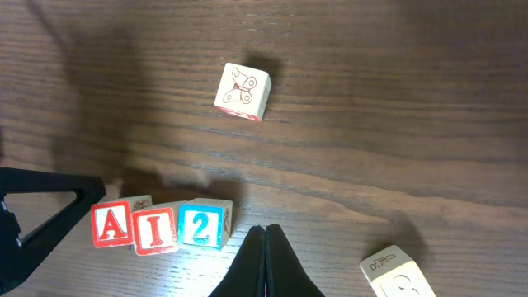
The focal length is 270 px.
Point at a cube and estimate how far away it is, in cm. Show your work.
Position in the image: (112, 231)
Opposite edges: (108, 202), (114, 246)
Apparent size = sqrt((114 - 108)^2 + (246 - 202)^2) = 44 px
Physical size ≈ 3.0 cm
Depth = focal length * physical size / apparent size = 270 * 3.0 / 44 = 18.4 cm
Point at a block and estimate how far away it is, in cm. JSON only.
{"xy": [391, 271], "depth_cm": 16.0}
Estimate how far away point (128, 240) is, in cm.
18.1
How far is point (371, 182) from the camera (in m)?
0.193
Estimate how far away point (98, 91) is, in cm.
22.2
